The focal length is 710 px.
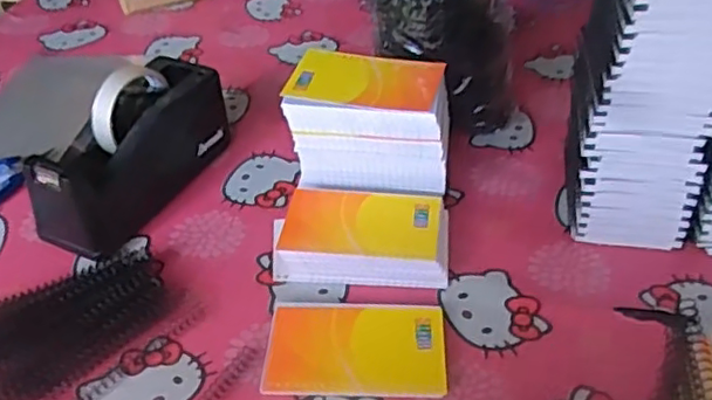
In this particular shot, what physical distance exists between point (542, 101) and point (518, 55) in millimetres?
99

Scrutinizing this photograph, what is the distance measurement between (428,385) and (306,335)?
0.329 ft

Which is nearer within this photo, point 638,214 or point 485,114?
point 638,214

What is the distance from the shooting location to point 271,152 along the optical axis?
752 mm

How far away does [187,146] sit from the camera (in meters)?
0.696

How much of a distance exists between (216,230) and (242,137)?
0.473 ft

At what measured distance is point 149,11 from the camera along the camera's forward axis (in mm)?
1038

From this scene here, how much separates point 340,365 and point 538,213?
0.251 meters

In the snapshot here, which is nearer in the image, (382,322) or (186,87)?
(382,322)

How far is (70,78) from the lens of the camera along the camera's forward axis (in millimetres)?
841

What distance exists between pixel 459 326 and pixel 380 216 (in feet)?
0.379

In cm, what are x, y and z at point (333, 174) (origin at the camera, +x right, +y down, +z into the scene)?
(-2.1, -2.3, 65.5)

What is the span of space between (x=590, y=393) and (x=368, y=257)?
0.636 ft

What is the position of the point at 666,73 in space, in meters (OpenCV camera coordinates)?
(0.226, -0.092, 0.519)

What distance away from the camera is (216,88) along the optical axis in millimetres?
716

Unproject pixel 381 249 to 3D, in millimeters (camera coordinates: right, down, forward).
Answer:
(20, 41, 581)

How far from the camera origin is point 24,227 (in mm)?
681

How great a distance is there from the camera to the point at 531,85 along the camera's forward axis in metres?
0.837

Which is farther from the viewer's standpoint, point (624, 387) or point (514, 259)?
point (514, 259)

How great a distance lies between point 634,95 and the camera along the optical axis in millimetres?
535

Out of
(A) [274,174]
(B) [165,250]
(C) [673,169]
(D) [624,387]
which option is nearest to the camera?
(D) [624,387]

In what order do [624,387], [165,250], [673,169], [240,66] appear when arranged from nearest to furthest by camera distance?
[624,387], [673,169], [165,250], [240,66]

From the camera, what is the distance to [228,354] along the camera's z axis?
54.6cm
